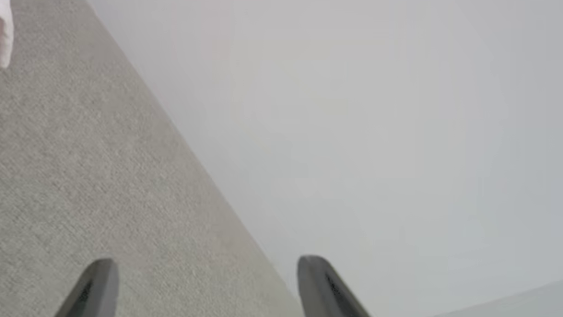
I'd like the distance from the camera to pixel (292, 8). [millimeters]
542mm, roughly.
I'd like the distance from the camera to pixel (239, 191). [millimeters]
672mm, roughly.
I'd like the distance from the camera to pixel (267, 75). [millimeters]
582mm, roughly.
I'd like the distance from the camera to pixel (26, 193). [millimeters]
202mm, roughly.
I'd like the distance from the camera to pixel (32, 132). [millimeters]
227mm, roughly.
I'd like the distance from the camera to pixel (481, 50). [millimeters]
576mm, roughly.
